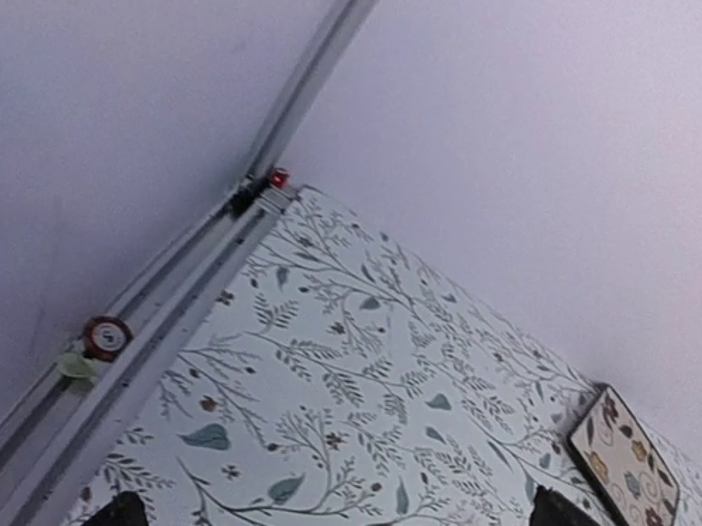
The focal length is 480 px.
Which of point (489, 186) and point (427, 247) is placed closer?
point (489, 186)

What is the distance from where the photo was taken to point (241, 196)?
1.573 feet

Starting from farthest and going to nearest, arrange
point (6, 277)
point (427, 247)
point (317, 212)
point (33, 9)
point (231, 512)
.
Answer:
point (427, 247), point (317, 212), point (231, 512), point (6, 277), point (33, 9)

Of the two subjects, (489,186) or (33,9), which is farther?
(489,186)

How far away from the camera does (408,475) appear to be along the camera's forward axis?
34.7cm

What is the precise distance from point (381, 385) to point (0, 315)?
11.72 inches

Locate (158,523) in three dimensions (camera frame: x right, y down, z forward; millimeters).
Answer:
(-107, 145, 227)

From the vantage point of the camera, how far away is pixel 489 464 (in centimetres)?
40.3

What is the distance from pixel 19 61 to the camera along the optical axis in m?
0.130

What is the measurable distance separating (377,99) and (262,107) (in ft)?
0.423

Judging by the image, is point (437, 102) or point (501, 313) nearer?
point (437, 102)

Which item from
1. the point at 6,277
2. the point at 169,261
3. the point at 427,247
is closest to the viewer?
the point at 6,277

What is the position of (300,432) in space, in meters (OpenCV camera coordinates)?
(-0.035, 0.120, 0.325)

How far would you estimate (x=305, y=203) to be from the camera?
53.1 cm

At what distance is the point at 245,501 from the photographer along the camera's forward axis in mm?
266

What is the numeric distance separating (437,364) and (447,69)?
0.305 m

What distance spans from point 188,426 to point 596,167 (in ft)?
1.604

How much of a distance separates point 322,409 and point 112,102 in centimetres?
25.5

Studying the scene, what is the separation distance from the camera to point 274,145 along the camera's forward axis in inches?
21.46

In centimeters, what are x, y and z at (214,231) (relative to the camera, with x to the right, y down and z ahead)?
(-12.3, -2.8, 42.2)

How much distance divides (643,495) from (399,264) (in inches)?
17.27

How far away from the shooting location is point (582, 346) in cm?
62.5

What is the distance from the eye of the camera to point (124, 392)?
27.3 cm
